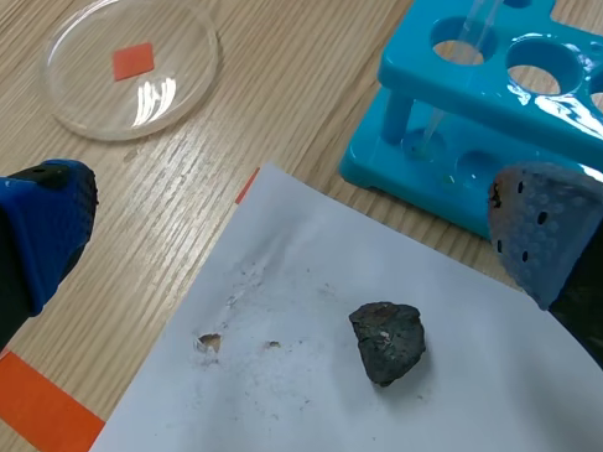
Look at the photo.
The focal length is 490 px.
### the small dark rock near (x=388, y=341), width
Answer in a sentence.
I'd put it at 2.2 cm.

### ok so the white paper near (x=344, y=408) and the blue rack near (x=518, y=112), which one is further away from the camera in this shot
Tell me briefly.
the white paper

